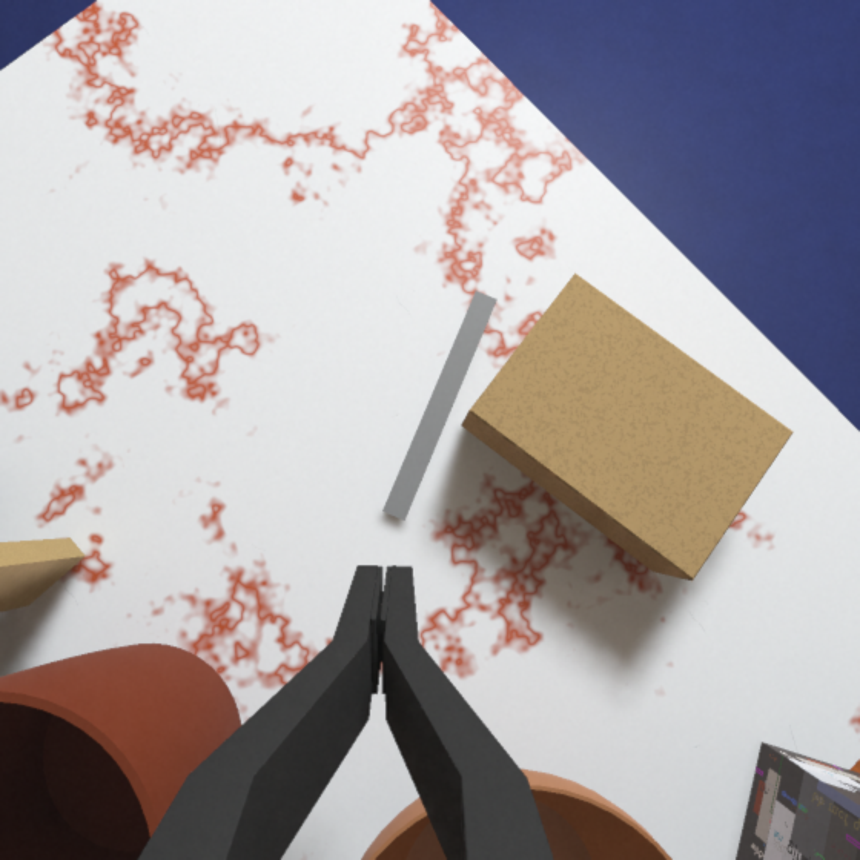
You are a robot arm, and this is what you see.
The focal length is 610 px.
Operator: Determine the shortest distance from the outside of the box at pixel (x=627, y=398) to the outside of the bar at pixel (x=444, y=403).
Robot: 0.6 cm.
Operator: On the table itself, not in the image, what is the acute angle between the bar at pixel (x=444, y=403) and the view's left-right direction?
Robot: 67 deg.
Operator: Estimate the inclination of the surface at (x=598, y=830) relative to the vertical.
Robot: 36 deg.
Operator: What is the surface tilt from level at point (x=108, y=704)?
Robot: 88 deg.
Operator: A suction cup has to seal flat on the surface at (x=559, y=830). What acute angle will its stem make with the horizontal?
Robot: 89 deg.
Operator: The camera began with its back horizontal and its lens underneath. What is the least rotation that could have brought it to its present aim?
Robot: 8 deg.
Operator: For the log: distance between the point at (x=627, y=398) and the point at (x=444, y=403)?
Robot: 6.9 cm.
